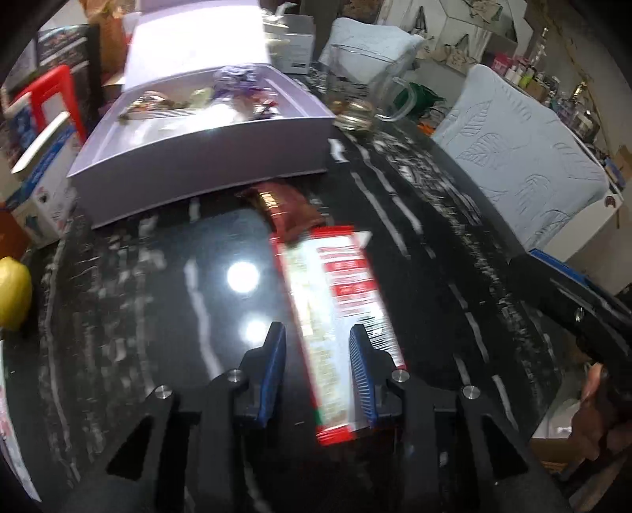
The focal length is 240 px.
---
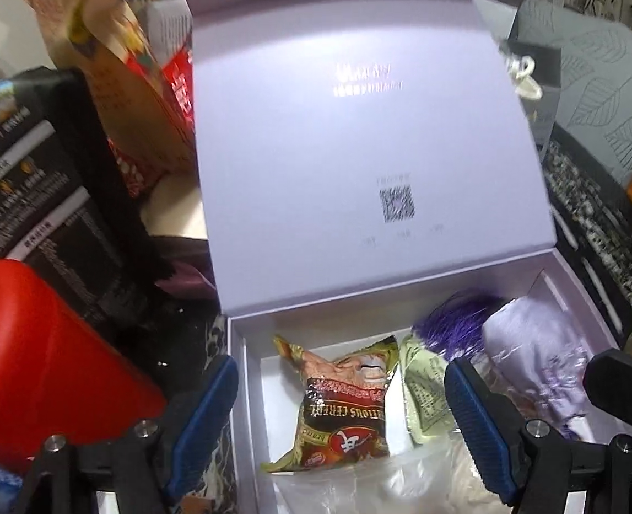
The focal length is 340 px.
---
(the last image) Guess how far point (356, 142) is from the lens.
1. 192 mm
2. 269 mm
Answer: 1
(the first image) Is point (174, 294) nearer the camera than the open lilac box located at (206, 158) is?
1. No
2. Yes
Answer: 2
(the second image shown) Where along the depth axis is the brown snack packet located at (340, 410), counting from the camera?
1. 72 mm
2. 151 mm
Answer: 2
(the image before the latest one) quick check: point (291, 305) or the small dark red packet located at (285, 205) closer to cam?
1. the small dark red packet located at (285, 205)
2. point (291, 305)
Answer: 2
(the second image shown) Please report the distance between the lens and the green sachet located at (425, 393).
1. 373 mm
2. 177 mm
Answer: 2
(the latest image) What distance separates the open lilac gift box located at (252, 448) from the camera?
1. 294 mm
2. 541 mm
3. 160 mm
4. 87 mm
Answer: 3
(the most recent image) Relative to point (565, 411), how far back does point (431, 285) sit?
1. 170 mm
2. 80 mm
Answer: 2
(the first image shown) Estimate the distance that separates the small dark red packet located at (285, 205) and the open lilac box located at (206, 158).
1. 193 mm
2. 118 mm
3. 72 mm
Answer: 3
